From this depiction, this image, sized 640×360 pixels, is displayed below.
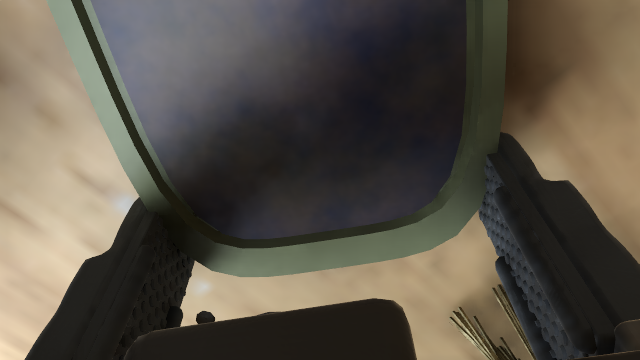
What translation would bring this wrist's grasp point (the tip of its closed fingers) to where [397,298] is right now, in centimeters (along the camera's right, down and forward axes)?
(2.9, 4.0, 4.5)

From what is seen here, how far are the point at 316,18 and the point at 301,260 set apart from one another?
7.1 cm

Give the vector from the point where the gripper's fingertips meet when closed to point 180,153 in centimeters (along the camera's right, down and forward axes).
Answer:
(-3.9, -1.4, -1.9)

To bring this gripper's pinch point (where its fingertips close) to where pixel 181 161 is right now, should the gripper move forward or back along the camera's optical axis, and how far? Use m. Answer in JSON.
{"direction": "back", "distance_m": 0.018}

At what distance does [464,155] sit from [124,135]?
0.09 meters

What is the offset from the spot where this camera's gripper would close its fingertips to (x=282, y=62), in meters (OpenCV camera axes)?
(-0.011, -0.036, -0.032)

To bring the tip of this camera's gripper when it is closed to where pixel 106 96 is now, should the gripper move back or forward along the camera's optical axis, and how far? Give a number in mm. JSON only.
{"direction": "back", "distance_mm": 31}

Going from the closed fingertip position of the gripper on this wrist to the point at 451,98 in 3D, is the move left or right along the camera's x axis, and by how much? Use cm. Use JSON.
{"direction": "right", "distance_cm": 3.2}

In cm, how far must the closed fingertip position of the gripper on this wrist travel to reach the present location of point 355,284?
5.5

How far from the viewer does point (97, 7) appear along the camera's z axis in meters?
0.12

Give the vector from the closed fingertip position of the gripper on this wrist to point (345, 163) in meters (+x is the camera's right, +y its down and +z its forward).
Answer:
(0.005, -0.011, -0.018)

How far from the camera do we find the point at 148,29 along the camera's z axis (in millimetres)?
122

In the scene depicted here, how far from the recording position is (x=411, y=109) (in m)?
0.13

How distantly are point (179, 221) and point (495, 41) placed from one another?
9.7cm

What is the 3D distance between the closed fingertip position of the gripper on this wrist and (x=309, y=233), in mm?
12

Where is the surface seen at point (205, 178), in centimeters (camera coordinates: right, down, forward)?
(-3.2, 0.0, 14.3)

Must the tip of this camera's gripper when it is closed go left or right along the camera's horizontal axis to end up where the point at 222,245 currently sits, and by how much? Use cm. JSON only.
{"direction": "left", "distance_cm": 3.1}

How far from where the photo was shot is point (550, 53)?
15.4 centimetres

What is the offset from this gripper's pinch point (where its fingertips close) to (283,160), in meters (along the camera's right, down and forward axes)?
(-0.012, -0.012, -0.018)

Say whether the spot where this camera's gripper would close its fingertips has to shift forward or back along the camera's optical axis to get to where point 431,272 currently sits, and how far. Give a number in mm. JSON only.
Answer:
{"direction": "forward", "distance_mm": 39}
